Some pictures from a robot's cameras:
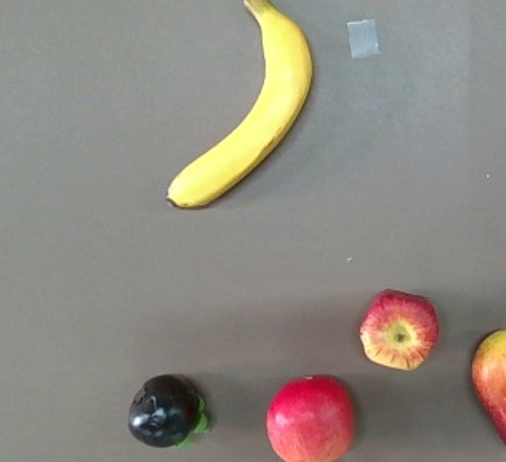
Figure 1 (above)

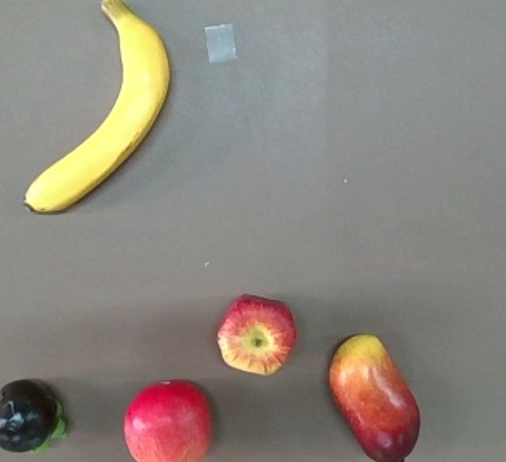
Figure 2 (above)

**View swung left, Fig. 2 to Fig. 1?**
yes

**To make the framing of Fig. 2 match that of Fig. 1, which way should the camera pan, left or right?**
left

